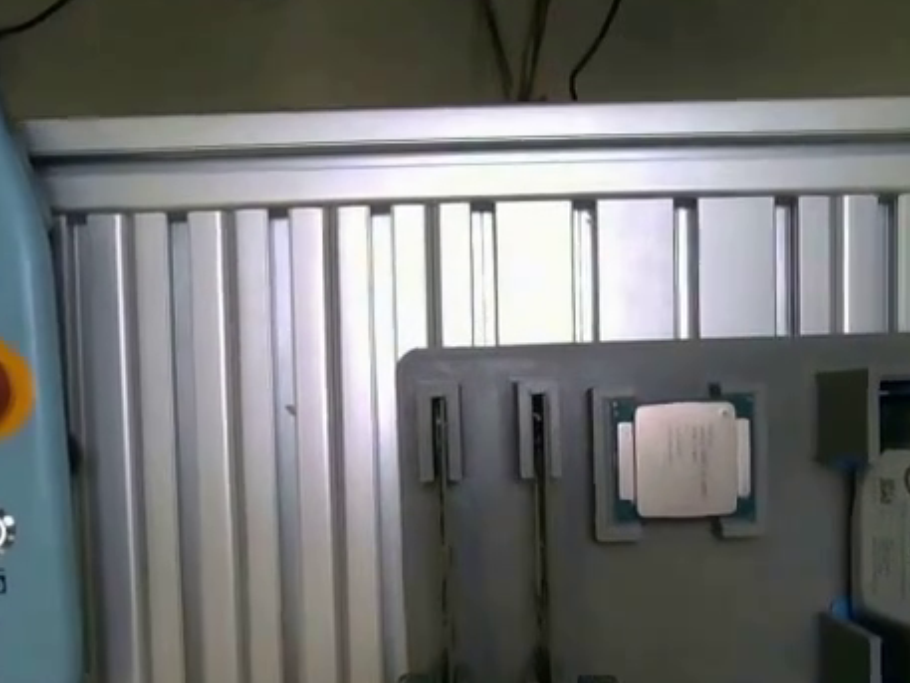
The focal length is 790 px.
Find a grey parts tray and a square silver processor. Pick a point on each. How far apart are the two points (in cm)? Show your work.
Grey parts tray: pixel (695, 610), depth ~ 30.4 cm
Square silver processor: pixel (685, 441), depth ~ 28.8 cm
Gap across the image ~ 6.6 cm
Depth gap = 30.4 - 28.8 = 1.6 cm
Total distance = sqrt(gap across the image**2 + depth gap**2) = sqrt(6.6**2 + 1.6**2) = 6.8 cm
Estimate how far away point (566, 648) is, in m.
0.305
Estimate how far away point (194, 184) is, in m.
0.306
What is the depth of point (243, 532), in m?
0.313
